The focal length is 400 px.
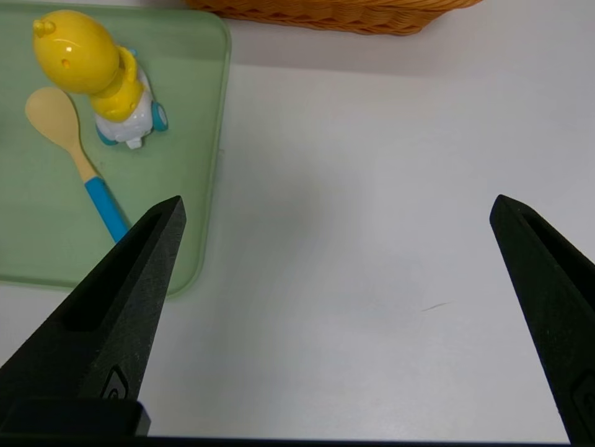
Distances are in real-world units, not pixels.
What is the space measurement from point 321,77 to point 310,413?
29.0 cm

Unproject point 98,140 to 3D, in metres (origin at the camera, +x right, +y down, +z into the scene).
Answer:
(-0.183, -0.076, 0.371)

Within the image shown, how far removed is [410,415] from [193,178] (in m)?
0.268

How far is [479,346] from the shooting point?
320 millimetres

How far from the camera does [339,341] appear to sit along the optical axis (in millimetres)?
328

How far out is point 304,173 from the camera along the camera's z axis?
1.164ft

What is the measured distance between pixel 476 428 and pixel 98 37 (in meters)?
0.401

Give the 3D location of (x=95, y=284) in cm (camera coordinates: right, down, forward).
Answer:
(-4.2, 1.3, 8.4)

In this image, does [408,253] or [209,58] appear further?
[209,58]

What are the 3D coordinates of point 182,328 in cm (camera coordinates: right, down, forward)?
(-9.7, 8.8, 33.9)

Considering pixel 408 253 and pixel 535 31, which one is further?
pixel 535 31

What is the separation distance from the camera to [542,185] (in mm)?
340

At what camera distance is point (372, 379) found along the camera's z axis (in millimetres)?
322

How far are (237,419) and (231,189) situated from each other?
19.2 centimetres

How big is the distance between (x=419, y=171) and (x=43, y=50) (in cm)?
29.3

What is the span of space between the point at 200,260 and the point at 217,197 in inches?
2.26

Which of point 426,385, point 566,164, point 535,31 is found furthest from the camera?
point 535,31

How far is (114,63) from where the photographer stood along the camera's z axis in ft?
0.956

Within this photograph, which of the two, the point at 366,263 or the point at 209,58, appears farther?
the point at 209,58

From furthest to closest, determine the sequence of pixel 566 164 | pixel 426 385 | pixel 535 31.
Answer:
pixel 535 31
pixel 566 164
pixel 426 385

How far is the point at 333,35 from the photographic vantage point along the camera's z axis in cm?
37.7

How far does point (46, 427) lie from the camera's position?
54mm

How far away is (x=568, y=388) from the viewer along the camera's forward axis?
0.264 ft
